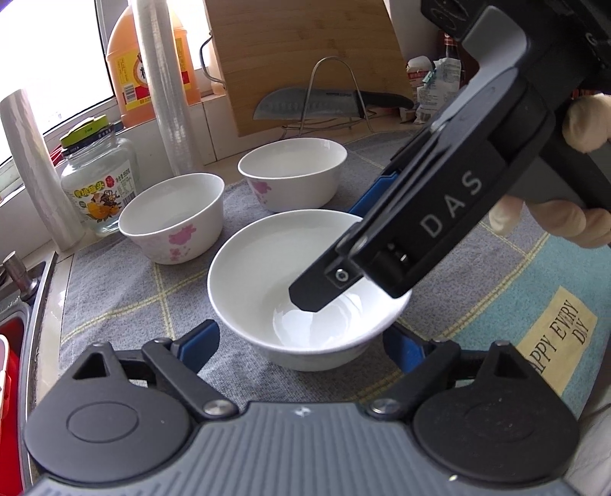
farther of pixel (380, 38) and pixel (181, 42):
Pixel (380, 38)
pixel (107, 105) observed depth:
38 cm
pixel (232, 97) camera distance:
34 cm
farther target (pixel (104, 102), pixel (106, 319)):
Pixel (104, 102)
distance camera to pixel (254, 374):
16 cm
